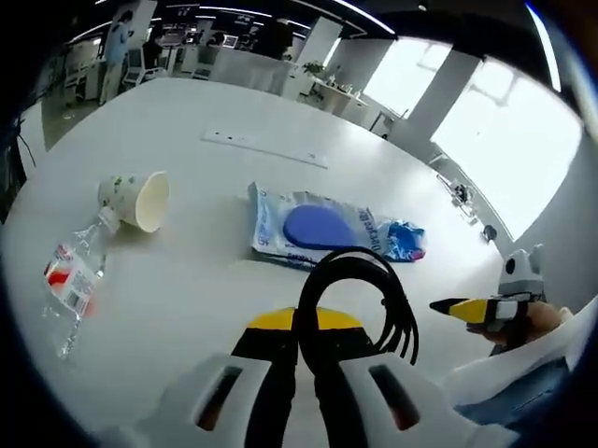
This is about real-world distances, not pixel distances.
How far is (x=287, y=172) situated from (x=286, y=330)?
32.3 cm

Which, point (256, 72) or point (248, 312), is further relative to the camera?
point (256, 72)

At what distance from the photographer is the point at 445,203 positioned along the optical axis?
0.79 metres

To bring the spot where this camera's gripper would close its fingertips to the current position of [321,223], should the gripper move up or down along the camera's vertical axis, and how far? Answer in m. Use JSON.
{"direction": "up", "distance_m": 0.048}

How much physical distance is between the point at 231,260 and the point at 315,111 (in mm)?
844

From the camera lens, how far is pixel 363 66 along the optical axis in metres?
3.51

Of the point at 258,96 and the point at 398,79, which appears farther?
the point at 398,79

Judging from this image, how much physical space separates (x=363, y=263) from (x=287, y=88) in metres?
3.15

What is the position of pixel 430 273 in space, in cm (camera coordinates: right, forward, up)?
(26.7, 34.7, -11.1)

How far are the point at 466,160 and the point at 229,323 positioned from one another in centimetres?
266.9

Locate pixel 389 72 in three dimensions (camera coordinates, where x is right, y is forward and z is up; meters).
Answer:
(1.705, 2.847, 3.022)

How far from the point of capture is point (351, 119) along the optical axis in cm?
304.9

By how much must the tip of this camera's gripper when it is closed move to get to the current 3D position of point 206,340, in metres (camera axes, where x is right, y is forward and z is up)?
(-0.088, 0.017, -0.059)

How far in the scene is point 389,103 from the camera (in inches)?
115.77

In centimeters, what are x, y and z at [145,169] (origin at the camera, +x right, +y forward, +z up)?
(-25.6, 23.0, 8.4)

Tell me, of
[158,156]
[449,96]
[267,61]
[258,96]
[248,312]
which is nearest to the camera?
[248,312]

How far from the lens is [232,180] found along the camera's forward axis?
0.29m

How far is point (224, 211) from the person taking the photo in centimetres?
24.9

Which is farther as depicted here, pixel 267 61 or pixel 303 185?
pixel 267 61

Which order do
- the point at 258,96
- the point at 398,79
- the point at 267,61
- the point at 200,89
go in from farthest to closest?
1. the point at 398,79
2. the point at 267,61
3. the point at 258,96
4. the point at 200,89

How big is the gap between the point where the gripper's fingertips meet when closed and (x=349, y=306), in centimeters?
13.3

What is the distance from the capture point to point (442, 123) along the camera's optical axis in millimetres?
1936

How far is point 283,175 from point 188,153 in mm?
185

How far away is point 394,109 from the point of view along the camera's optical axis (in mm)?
2827

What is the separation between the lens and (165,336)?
0.12 meters

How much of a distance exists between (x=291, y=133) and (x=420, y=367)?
23.80 inches

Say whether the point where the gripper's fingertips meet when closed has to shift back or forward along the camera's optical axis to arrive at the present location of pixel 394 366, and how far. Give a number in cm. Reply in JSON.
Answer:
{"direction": "back", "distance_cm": 7.6}
